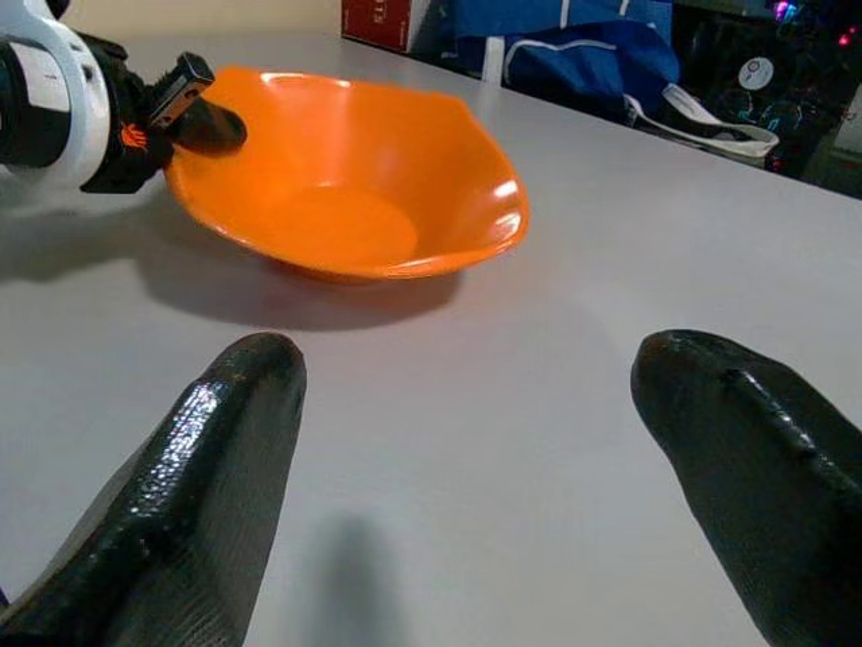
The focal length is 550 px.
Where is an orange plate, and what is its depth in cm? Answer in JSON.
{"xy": [357, 181], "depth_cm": 37.0}
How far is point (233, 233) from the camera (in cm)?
24.1
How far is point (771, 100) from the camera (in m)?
0.821
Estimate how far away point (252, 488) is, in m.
0.072
